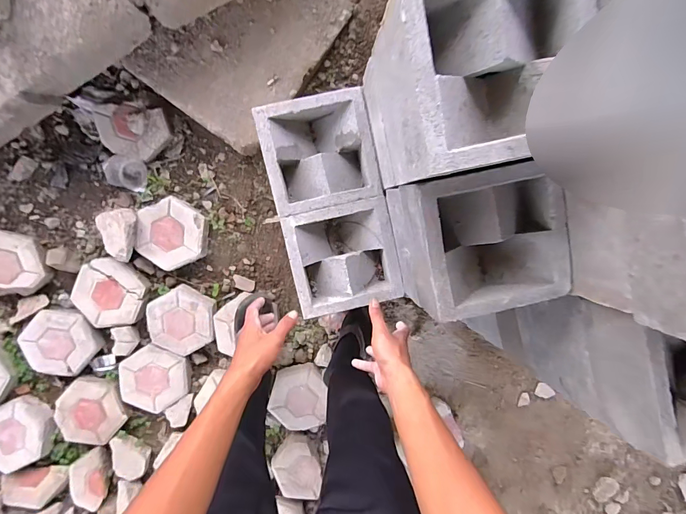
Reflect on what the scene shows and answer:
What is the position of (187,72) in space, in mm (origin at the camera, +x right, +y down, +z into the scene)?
(-426, -507, 1007)

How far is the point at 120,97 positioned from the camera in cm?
108.0

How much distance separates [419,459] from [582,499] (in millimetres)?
1375

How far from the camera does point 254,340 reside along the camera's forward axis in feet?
1.70

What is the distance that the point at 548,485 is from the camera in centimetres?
133.7

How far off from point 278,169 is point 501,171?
0.38 m

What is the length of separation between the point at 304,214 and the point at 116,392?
36.72 inches

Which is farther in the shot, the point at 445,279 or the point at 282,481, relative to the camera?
the point at 282,481

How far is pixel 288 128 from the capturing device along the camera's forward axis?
68.4cm

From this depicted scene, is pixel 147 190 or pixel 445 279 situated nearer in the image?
pixel 445 279

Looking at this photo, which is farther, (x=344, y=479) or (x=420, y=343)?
(x=420, y=343)

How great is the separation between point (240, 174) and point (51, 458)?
3.507 ft

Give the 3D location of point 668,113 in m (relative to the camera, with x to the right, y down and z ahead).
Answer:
(0.423, -0.187, 0.476)

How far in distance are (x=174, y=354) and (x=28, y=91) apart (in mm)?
793

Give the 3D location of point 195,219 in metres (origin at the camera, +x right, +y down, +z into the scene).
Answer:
(-0.439, -0.111, 1.096)

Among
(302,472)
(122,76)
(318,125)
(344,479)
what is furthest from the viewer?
(302,472)

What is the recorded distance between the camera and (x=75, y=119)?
109.4cm

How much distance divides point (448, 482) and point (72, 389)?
121.8 cm

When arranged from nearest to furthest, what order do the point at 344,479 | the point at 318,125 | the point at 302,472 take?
the point at 344,479 < the point at 318,125 < the point at 302,472

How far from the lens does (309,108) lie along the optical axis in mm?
659

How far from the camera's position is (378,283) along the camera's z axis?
0.74 m

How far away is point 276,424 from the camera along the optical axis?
1219 millimetres

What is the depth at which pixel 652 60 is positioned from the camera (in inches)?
19.20
